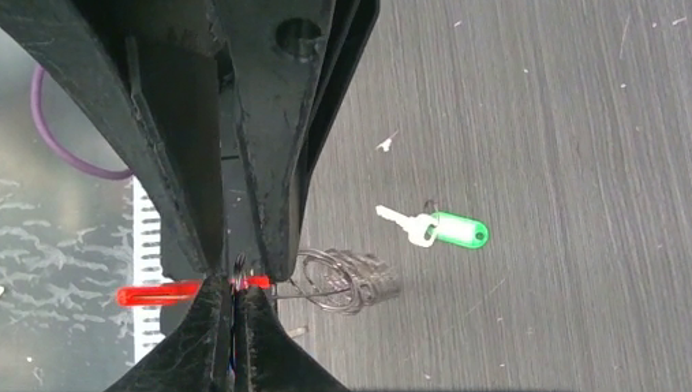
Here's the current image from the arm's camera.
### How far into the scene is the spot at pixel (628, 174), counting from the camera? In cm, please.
49.5 cm

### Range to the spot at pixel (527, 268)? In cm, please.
48.5 cm

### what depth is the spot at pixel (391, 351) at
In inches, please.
18.8 in

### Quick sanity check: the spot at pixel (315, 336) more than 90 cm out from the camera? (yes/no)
No

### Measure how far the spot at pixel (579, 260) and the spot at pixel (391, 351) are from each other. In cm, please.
15.9 cm

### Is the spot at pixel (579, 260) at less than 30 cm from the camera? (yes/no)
No

